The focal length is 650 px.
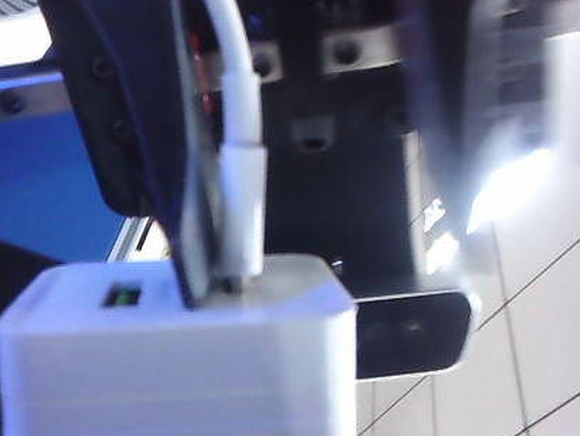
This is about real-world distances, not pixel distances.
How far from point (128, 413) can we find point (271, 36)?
0.098 metres

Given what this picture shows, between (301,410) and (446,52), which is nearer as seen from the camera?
(301,410)

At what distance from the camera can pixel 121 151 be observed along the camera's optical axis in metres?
0.122

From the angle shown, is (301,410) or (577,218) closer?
(301,410)

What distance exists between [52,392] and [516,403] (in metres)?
2.972

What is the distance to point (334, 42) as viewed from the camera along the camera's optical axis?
0.150 meters

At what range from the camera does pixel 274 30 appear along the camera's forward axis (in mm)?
148

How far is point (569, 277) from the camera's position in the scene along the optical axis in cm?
285.4

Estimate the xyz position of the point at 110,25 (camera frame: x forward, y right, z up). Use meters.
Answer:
(0.096, -0.027, 0.029)

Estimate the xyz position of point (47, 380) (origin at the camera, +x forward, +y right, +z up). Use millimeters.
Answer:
(73, -27, -18)

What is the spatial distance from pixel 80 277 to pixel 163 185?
0.056 ft

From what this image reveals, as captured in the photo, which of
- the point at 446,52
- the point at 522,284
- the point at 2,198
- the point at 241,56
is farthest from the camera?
the point at 522,284

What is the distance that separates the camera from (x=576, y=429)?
8.026 feet

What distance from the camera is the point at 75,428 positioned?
74 millimetres

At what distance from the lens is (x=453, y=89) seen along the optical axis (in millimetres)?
119

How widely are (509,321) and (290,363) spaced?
3.194m

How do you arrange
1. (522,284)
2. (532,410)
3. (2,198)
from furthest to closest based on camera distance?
(522,284), (532,410), (2,198)

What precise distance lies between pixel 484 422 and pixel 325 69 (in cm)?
301.1

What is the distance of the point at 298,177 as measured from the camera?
0.551ft

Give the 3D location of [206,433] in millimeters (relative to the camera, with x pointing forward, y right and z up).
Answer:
(76, -10, -25)

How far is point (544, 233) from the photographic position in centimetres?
313.5

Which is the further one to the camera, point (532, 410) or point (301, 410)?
point (532, 410)

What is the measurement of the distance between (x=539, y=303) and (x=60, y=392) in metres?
3.109
